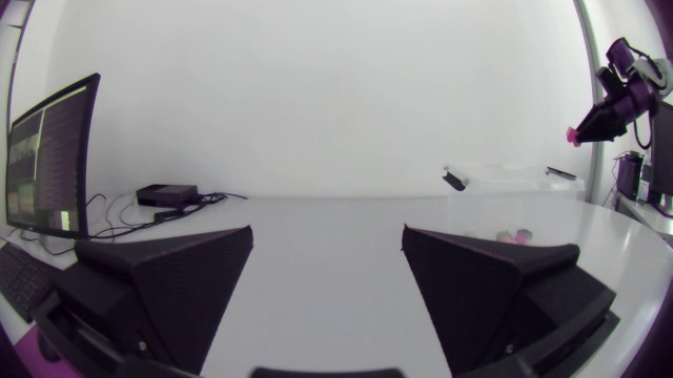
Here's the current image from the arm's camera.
Query: Is the camera closer to the spot at pixel [198, 356] than to the spot at pixel [333, 91]? True or false?
Result: True
Query: Is the camera closer to the spot at pixel [286, 22] than to the spot at pixel [170, 223]? True or false?
Result: False
Query: Depth to the spot at pixel [313, 118], please.
Result: The spot at pixel [313, 118] lies at roughly 757 mm from the camera.
Query: What's the z-distance of the spot at pixel [512, 59] from the camera?
Result: The spot at pixel [512, 59] has a depth from the camera of 663 mm.
